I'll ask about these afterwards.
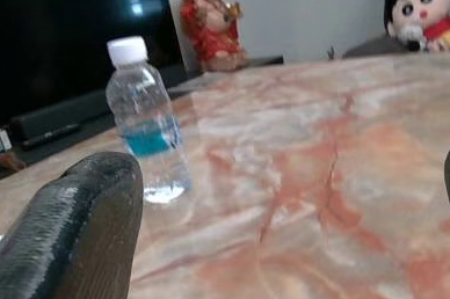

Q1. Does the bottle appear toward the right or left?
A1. left

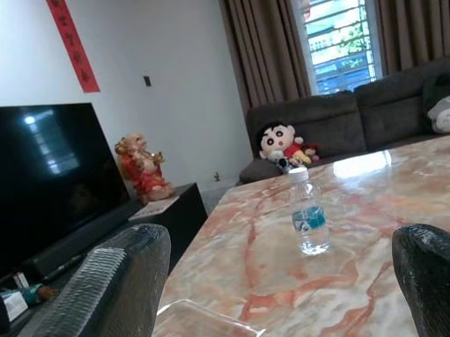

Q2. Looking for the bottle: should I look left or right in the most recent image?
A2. right

